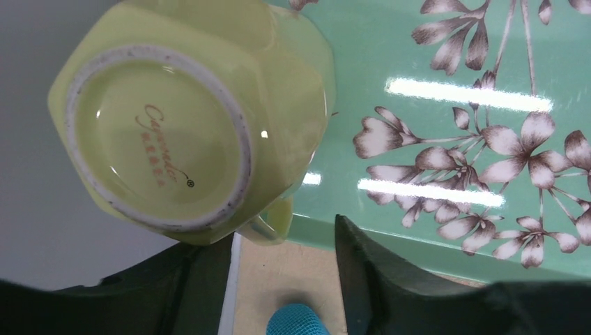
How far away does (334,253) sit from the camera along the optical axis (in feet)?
0.726

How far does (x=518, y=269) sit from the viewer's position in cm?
20.6

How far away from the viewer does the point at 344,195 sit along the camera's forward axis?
19.8 centimetres

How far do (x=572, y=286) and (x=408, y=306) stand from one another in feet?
0.081

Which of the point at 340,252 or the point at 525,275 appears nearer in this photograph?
the point at 340,252

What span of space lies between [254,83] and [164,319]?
6.0 centimetres

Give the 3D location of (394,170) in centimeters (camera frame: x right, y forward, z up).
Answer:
(5.9, 18.7, 0.0)

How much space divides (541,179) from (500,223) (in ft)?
0.118

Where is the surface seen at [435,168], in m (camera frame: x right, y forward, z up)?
(0.083, 0.184, 0.001)

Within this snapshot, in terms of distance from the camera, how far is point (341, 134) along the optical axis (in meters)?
0.181

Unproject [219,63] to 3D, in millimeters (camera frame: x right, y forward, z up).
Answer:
(-19, 70, 25)

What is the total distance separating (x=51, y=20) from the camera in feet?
0.572

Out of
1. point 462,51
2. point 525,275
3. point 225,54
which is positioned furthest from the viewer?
point 525,275

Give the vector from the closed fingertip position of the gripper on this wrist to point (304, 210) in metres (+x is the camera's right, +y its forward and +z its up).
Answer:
(0.011, 0.058, -0.003)

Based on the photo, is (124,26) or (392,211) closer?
(124,26)

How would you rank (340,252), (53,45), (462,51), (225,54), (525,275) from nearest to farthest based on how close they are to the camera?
(225,54)
(340,252)
(462,51)
(53,45)
(525,275)

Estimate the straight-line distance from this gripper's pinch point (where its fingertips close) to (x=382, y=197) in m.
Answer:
0.078

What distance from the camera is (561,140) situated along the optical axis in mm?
169

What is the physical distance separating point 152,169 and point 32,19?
17.0cm

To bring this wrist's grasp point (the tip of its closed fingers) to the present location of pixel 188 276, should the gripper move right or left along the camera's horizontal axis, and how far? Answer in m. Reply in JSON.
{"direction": "left", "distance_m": 0.024}

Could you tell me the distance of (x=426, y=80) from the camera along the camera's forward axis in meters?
0.164

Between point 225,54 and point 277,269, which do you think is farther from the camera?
point 277,269

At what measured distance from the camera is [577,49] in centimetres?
15.0

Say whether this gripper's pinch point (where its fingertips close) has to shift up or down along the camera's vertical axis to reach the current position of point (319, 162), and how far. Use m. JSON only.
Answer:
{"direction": "up", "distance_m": 0.029}

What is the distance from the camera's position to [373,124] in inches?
6.95

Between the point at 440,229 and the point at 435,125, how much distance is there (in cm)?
7.3

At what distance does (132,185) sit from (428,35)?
0.153 metres
